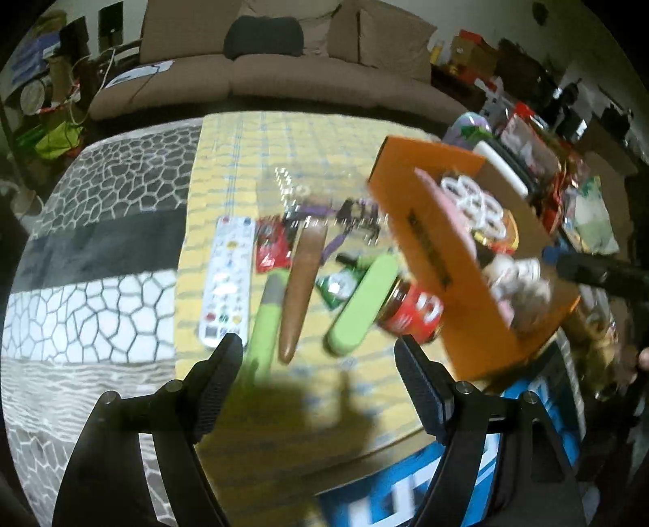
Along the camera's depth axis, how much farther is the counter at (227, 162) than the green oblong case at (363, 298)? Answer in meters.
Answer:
0.123 m
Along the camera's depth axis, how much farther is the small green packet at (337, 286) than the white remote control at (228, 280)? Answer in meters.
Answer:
0.033 m
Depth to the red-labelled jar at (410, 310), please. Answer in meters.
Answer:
0.209 m
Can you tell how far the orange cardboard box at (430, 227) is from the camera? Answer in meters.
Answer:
0.238 m
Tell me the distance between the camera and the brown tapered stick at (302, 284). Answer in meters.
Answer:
0.233 m
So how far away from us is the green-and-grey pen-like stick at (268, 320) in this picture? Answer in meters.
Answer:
0.208 m
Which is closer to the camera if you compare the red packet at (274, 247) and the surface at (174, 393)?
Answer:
the surface at (174, 393)
